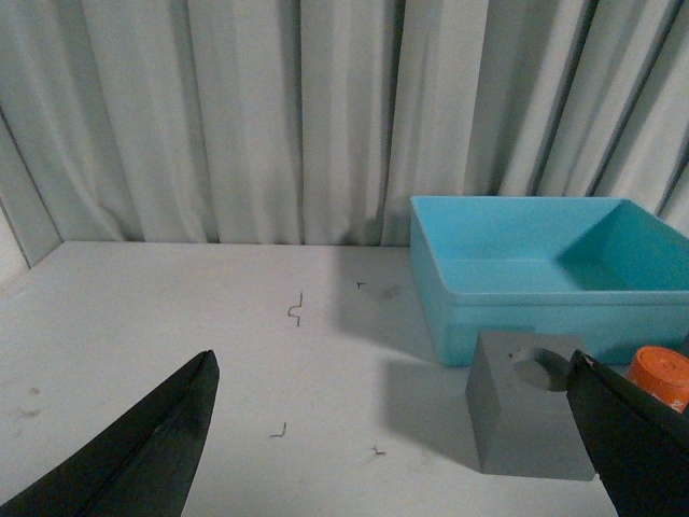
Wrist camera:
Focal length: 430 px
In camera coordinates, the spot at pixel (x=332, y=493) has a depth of 34.0 cm.
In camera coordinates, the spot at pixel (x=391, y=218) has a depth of 64.1 cm.
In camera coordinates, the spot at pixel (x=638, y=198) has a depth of 63.3 cm.
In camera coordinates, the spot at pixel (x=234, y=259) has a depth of 63.7 cm.
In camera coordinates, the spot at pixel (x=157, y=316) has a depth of 52.7 cm.
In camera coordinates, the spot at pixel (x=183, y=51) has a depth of 53.2 cm.
